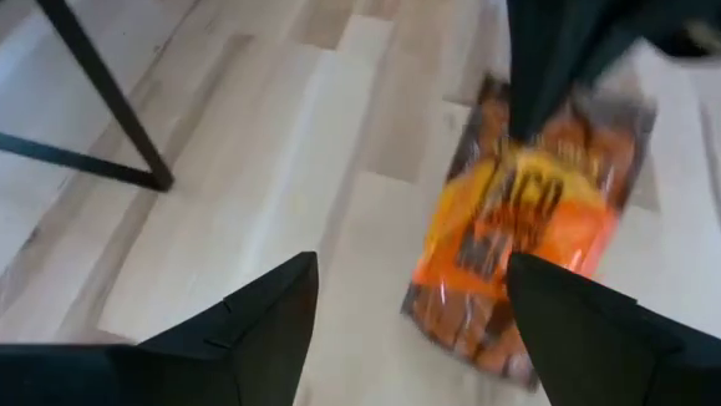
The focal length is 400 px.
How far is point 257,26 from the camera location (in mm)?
344

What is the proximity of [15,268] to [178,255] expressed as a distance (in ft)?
0.289

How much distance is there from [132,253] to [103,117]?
0.110 meters

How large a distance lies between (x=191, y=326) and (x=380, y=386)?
0.174 meters

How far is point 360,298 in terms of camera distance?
0.782 ft

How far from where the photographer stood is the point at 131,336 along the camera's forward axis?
0.710 feet

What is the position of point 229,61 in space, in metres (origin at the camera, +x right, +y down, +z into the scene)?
(-0.104, -0.113, 0.321)

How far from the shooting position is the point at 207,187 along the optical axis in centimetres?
26.4

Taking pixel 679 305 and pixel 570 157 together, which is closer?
pixel 570 157

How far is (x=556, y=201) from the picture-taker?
0.548 ft

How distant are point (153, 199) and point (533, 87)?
0.746ft

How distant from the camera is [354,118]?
0.304 m

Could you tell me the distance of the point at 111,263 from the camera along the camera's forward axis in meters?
0.234

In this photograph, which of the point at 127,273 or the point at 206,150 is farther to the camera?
the point at 206,150

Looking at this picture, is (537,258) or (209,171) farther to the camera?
(209,171)

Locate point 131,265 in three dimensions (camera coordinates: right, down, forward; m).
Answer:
(-0.134, 0.037, 0.235)

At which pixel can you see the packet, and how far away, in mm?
(526, 224), 171 mm

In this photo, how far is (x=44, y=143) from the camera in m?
0.268
